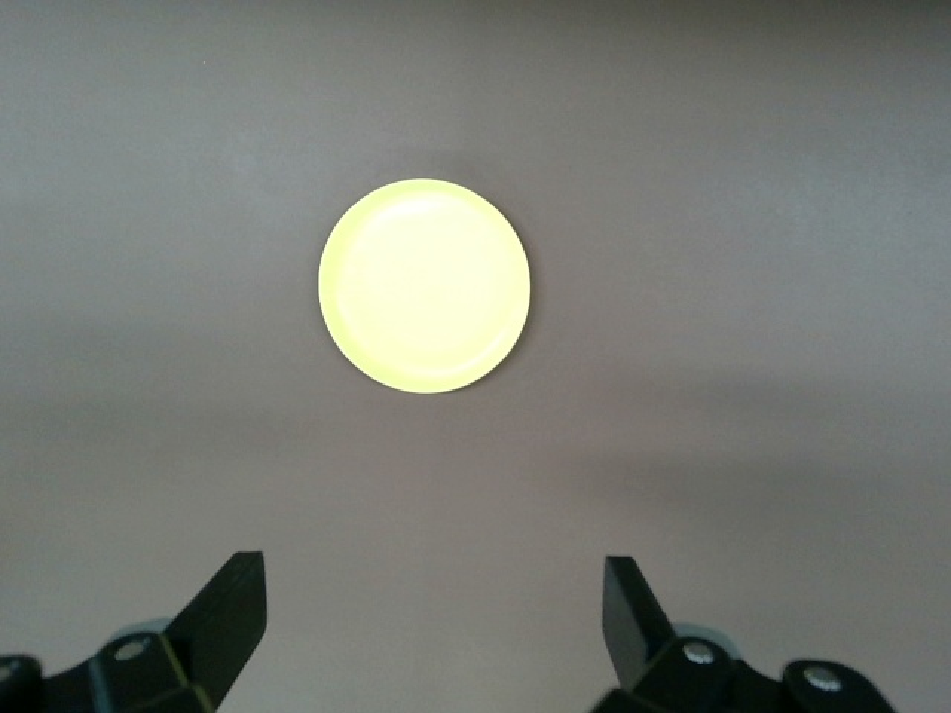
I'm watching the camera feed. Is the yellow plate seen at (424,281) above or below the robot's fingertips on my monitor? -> above
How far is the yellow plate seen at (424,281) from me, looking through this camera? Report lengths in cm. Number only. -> 51.2
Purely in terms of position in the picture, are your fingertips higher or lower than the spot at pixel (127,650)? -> higher
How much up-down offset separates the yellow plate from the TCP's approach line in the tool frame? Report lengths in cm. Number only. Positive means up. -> +8.7
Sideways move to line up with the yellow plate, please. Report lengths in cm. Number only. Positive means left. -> +3.5
